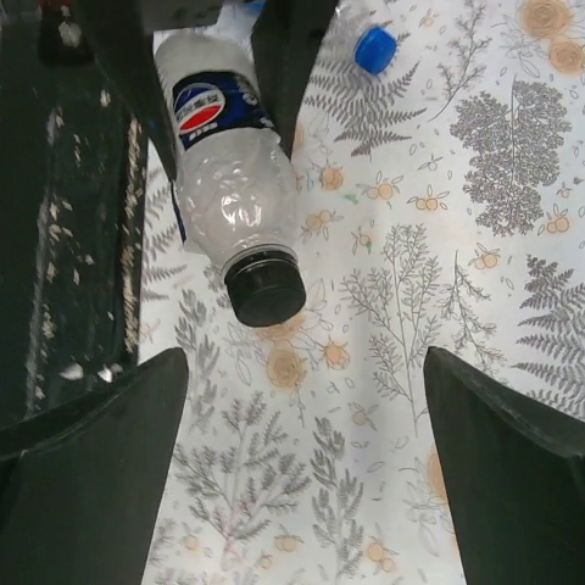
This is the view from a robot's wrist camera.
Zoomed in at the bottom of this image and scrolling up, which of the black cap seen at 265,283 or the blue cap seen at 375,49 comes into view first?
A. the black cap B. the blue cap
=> A
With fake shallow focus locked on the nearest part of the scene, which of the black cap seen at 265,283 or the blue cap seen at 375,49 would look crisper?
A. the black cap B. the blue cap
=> A
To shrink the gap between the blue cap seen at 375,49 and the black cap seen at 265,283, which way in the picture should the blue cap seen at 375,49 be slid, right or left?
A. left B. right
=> A
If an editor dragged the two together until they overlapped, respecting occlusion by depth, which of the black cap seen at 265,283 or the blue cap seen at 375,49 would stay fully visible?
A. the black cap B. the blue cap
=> A
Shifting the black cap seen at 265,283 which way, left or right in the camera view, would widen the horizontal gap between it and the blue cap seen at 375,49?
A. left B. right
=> A
